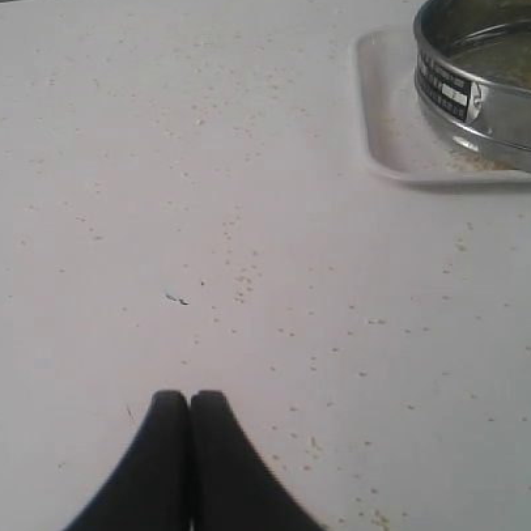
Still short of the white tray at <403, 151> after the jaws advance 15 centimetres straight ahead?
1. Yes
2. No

1

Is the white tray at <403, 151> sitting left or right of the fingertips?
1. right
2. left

1

